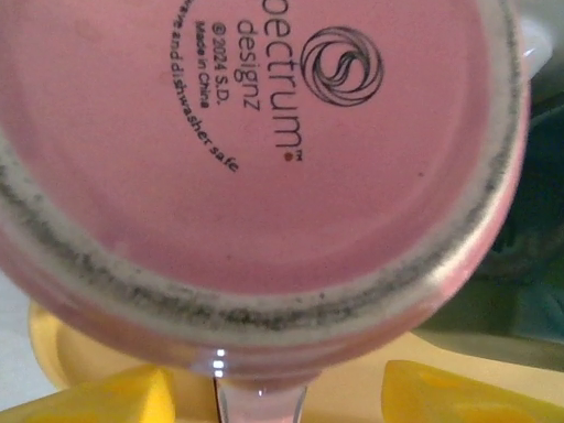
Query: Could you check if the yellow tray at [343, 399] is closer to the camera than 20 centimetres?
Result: yes
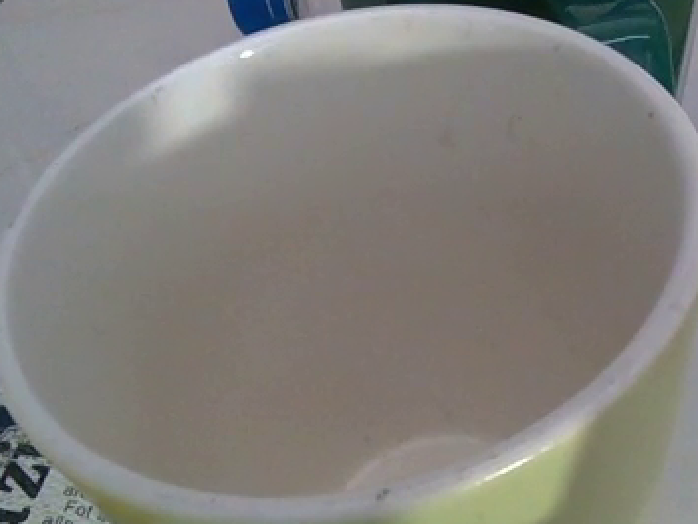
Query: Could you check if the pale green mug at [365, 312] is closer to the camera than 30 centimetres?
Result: yes
